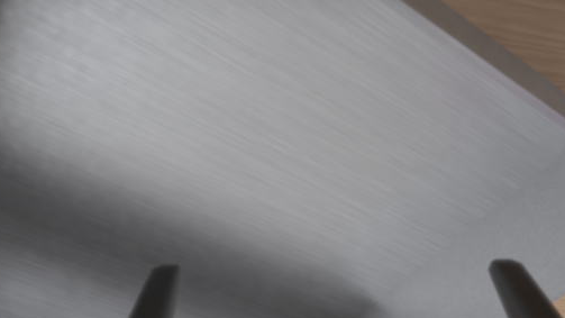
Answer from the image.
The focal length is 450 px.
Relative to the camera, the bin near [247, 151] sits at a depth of twenty-two centimetres.
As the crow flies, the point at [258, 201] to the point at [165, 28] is ten centimetres.
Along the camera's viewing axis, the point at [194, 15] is eighteen centimetres out.
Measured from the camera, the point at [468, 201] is twenty-four centimetres away.
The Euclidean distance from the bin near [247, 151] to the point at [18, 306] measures thirteen centimetres.
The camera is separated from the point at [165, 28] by eighteen centimetres.
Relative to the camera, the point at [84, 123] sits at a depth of twenty-one centimetres.
